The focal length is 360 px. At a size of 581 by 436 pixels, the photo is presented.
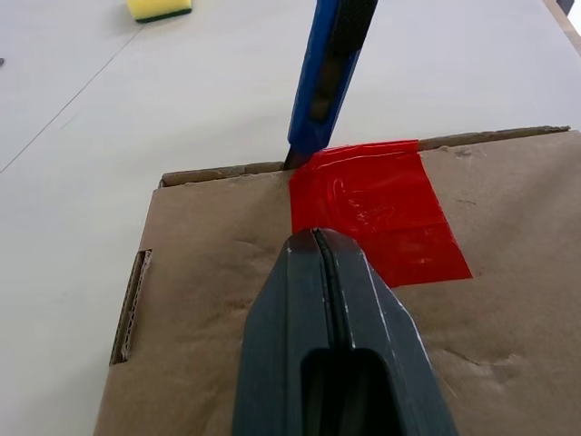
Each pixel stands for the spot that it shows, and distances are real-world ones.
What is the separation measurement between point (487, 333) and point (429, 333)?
1.4 centimetres

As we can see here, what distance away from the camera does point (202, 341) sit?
89 millimetres

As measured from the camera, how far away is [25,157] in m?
0.238

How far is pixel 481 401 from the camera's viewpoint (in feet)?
0.253

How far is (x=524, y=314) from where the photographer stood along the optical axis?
9.0cm

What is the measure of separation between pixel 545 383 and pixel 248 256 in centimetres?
7.8

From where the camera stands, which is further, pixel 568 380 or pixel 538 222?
pixel 538 222

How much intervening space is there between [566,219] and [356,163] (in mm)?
67

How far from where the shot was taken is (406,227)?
109mm

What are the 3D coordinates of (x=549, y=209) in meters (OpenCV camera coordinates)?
(0.081, -0.003, 0.111)

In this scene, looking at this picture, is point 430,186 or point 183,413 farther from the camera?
point 430,186

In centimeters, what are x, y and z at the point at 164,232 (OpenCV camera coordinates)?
(-4.0, 0.4, 11.4)

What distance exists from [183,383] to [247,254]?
38 mm

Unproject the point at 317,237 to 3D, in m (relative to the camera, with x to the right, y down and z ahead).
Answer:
(0.006, 0.004, 0.081)

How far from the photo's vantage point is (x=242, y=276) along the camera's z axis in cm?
10.1

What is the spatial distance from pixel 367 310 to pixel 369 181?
0.066 meters

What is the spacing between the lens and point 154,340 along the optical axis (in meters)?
0.090

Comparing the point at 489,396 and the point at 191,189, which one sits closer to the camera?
the point at 489,396

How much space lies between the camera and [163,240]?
0.112 meters

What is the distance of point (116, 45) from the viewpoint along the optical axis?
33.2 centimetres
